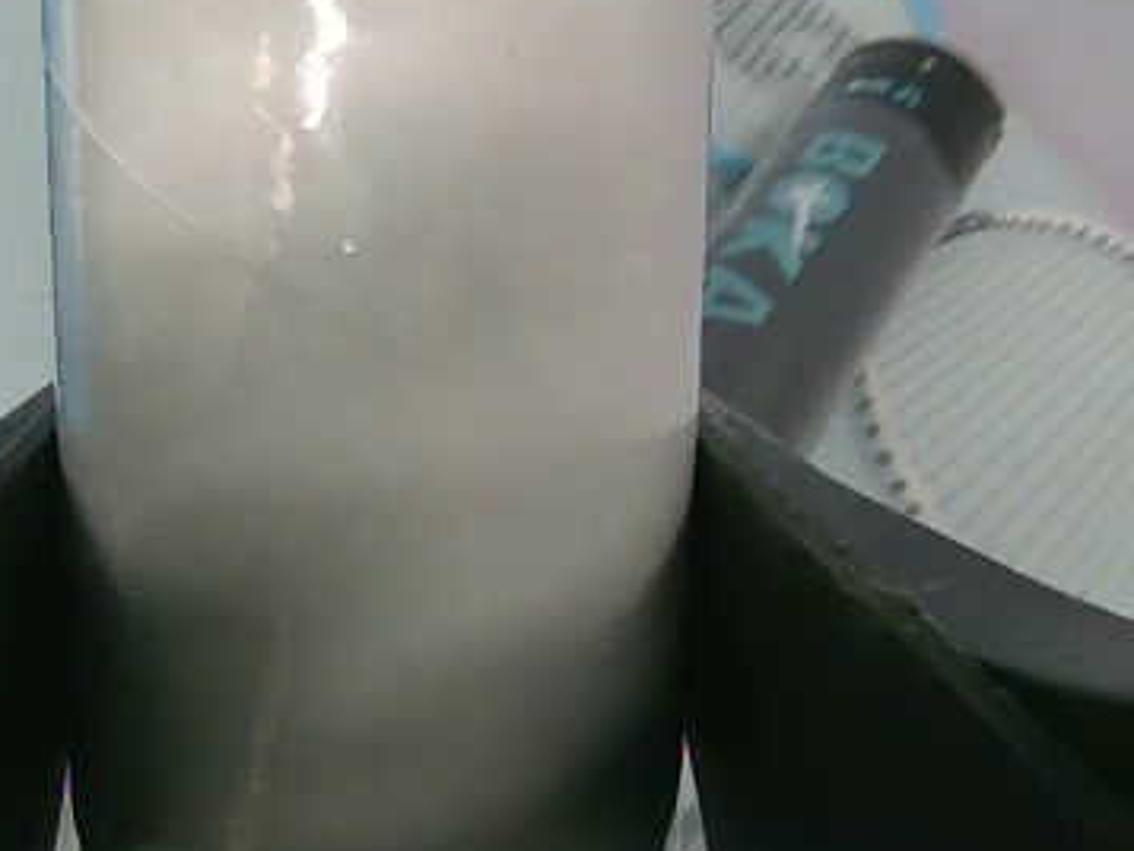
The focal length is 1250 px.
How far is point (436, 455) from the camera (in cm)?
9.6
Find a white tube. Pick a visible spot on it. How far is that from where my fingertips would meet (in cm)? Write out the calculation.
Where the fingertips would meet: pixel (375, 409), depth ≈ 14.9 cm
White tube: pixel (373, 103), depth ≈ 9.3 cm
Ahead = object depth − fingertip depth = 9.3 − 14.9 = -5.6 cm
Right of the fingertips ≈ 0.0 cm
Down from the fingertips ≈ -2.9 cm
Total distance = √(ahead² + right² + down²) = √((-5.6)² + 0.0² + (-2.9)²) = 6.3 cm
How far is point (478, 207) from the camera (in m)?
0.095
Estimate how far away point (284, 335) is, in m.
0.095
